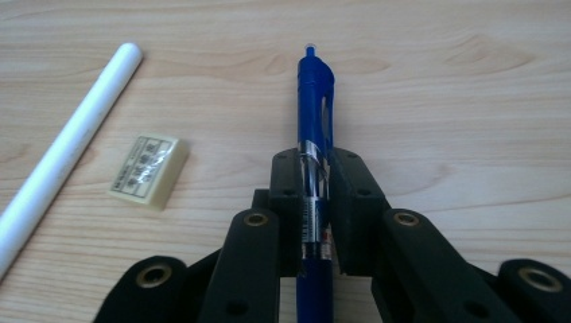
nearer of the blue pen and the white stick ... the blue pen
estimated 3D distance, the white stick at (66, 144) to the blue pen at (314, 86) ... 5 inches
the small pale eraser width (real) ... 1 inch
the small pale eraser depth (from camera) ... 5 inches
